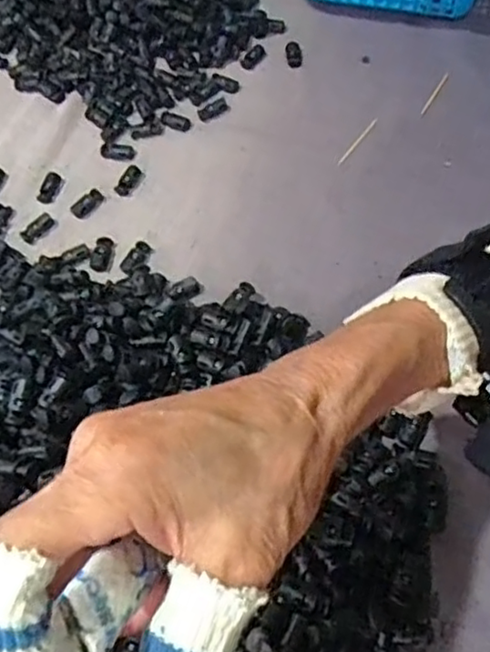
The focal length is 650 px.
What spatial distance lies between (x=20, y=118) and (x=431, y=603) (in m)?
0.522

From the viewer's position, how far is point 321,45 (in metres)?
0.605

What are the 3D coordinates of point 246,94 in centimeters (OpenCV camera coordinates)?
(0.1, -21.3, 58.2)

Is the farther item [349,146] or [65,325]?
[349,146]

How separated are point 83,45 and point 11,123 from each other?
0.106 meters

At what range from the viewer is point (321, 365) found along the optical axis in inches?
9.02

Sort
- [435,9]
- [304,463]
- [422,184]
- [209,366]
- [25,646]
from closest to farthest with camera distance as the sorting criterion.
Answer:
1. [25,646]
2. [304,463]
3. [209,366]
4. [422,184]
5. [435,9]

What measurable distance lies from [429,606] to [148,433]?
25.7cm

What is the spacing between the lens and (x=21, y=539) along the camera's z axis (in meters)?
0.178

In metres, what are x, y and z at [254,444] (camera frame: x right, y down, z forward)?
(0.003, 0.035, 0.201)

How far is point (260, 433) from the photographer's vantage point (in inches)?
8.00

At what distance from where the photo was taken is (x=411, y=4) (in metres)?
0.598

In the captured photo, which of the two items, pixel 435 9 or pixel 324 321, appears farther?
pixel 435 9

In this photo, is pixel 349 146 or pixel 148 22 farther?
pixel 148 22

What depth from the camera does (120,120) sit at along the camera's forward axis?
1.910ft

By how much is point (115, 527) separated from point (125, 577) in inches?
0.65

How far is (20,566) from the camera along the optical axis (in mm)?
175

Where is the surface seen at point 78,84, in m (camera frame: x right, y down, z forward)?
(-0.153, -0.224, 0.599)

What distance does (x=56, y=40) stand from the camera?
639mm

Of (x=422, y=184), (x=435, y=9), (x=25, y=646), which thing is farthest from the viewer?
(x=435, y=9)

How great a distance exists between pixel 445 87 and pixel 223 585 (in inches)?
19.78

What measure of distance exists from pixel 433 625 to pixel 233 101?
44.1cm

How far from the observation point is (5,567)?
175 mm
